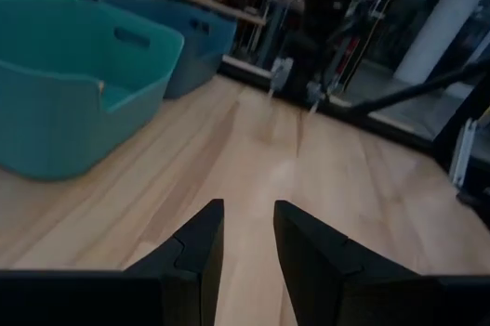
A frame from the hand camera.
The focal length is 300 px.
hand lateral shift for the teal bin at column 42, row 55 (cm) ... left 26.3
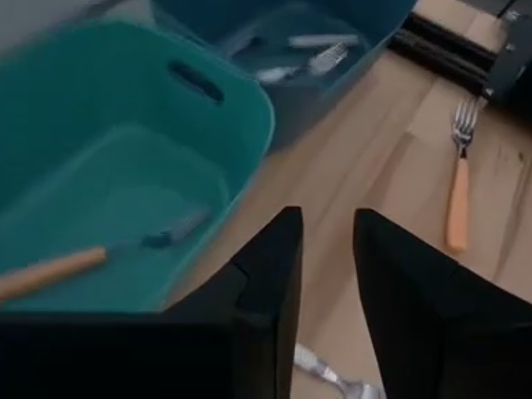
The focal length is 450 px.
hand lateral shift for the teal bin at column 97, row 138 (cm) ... left 19.5
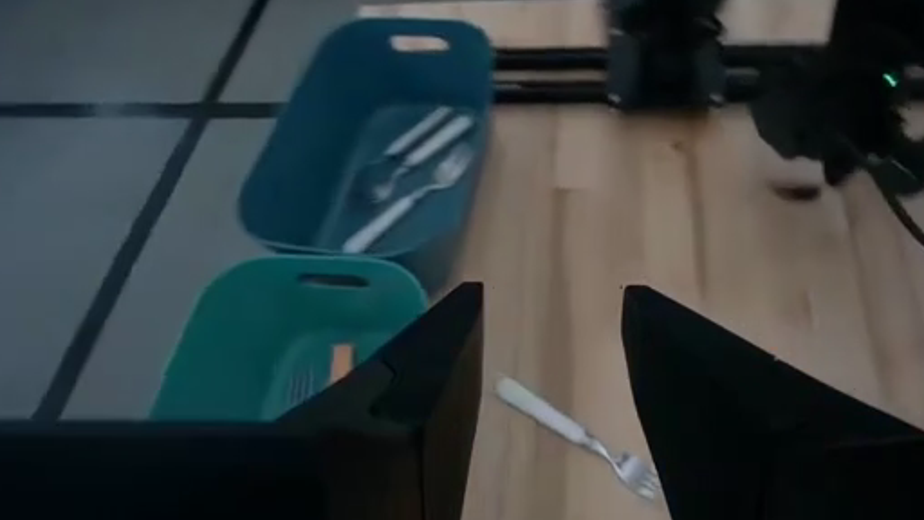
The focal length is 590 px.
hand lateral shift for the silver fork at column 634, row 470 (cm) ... right 8.5
